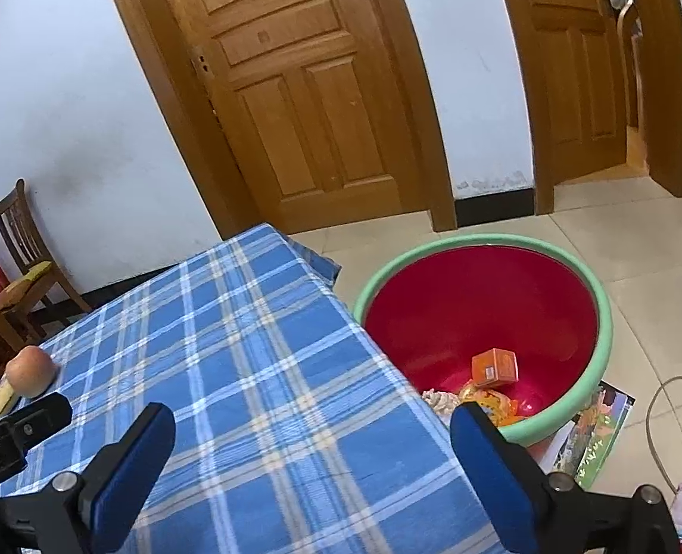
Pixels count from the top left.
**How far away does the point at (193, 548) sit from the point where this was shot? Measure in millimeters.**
169 mm

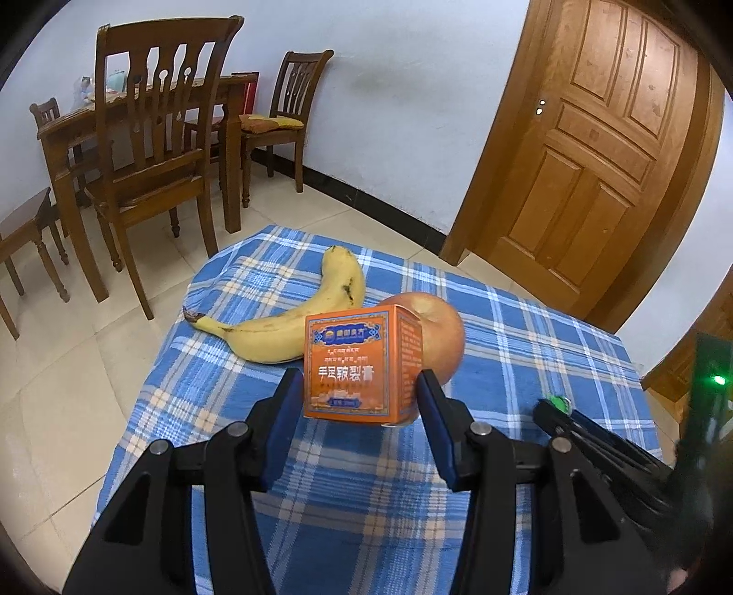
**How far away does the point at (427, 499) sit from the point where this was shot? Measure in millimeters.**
138 mm

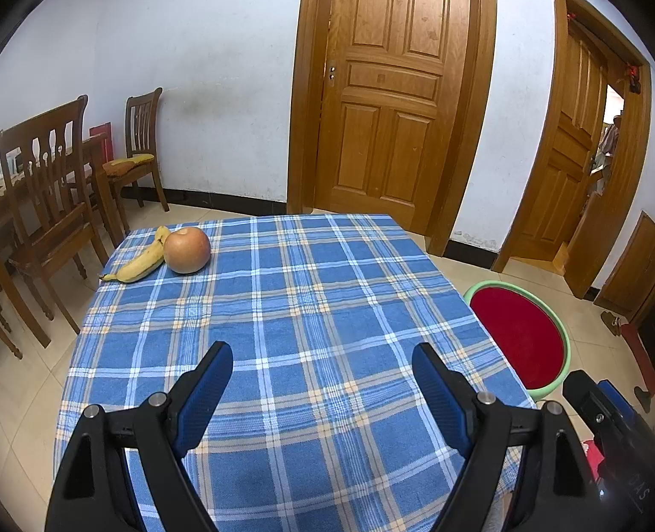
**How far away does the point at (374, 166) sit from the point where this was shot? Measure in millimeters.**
1505 mm

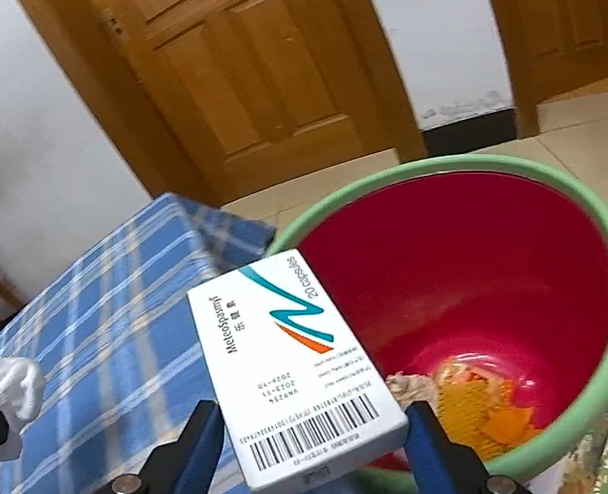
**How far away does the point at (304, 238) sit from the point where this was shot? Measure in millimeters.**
300 mm

